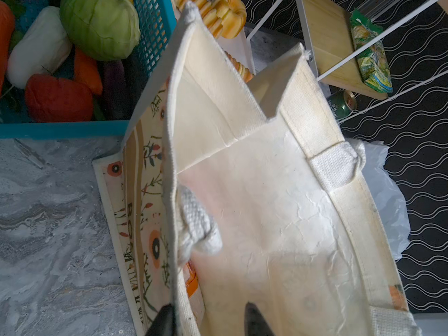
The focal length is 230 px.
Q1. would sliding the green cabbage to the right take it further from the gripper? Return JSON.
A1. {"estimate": false}

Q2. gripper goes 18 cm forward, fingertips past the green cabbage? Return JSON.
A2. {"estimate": false}

